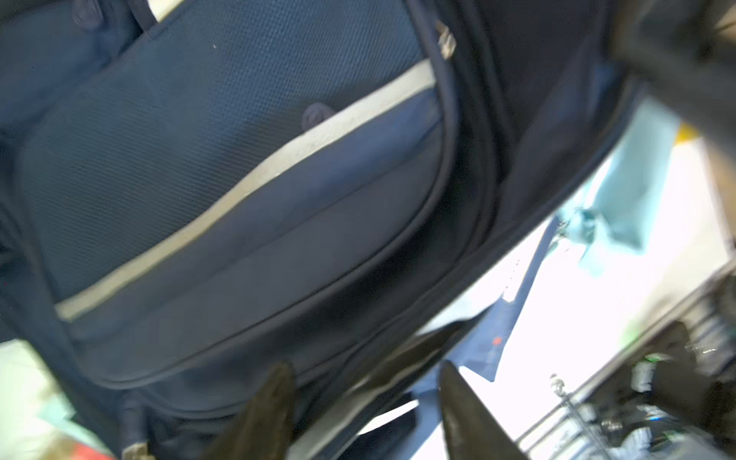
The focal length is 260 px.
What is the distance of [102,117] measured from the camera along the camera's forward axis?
0.440 ft

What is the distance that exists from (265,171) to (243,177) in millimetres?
17

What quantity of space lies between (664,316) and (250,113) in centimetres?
55.9

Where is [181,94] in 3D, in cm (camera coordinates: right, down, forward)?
(-9.1, -6.2, 12.5)

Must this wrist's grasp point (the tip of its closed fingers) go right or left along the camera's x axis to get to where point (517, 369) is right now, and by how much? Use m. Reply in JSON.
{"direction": "right", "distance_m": 0.175}

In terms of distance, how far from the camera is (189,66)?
0.123 metres

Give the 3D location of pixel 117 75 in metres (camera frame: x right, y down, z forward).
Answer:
(-0.129, -0.074, 0.132)

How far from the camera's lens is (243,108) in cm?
11.7

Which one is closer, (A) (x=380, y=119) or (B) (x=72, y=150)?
(A) (x=380, y=119)

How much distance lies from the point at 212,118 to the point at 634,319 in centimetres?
51.9

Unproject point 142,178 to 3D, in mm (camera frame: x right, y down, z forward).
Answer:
(-116, -25, 131)

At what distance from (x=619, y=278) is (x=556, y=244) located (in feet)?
0.401

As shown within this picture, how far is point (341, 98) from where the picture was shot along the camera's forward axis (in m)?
0.105

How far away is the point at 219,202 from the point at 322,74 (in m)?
0.072

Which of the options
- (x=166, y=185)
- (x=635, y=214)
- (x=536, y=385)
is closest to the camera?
(x=166, y=185)

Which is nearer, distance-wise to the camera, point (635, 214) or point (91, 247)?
point (91, 247)

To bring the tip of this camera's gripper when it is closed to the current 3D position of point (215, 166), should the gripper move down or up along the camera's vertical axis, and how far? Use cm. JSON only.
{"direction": "up", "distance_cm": 7.8}

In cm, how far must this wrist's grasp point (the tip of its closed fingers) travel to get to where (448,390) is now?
3.0

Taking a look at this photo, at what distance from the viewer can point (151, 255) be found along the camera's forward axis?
0.437 feet

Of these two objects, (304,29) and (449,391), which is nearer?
(449,391)

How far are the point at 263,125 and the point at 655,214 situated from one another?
1.195ft

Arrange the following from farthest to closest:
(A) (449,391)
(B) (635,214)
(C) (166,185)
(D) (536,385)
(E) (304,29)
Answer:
(D) (536,385) → (B) (635,214) → (C) (166,185) → (E) (304,29) → (A) (449,391)

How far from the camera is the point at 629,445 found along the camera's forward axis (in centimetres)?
31.8

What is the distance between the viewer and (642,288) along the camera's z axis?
1.153 feet

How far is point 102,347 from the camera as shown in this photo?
0.145m

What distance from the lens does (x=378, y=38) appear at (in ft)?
0.330

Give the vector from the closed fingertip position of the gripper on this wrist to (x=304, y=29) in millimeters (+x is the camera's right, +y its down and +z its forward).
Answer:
(-27, -129, 12)
